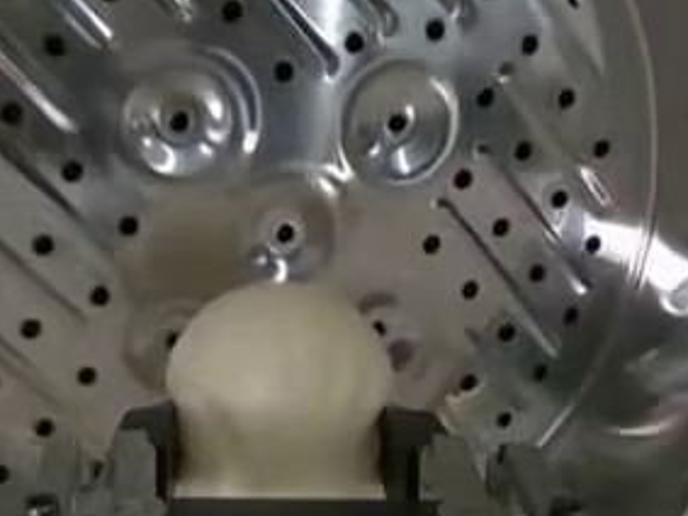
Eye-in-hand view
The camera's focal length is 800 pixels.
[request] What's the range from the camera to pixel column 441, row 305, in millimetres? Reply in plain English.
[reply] Measured from the camera, pixel column 441, row 305 is 297 millimetres away.
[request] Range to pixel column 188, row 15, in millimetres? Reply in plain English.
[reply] Looking through the camera, pixel column 188, row 15 is about 237 millimetres away.
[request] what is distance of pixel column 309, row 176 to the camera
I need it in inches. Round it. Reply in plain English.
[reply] Measured from the camera, pixel column 309, row 176 is 11 inches away.
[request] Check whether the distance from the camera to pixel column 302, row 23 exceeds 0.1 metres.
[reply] Yes
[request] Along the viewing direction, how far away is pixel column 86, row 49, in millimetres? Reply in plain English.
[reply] Pixel column 86, row 49 lies at roughly 230 millimetres from the camera.
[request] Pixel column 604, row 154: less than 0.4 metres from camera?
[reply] Yes
